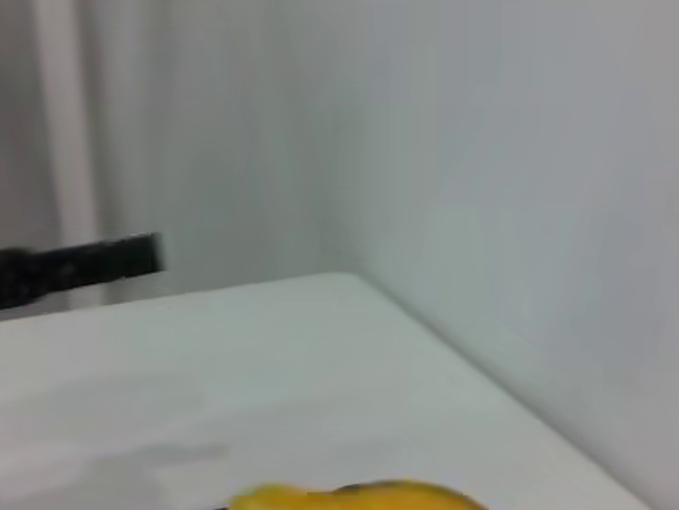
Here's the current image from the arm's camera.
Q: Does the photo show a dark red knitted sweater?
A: no
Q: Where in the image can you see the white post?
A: 56,77
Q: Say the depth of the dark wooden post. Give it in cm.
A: no dark wooden post visible
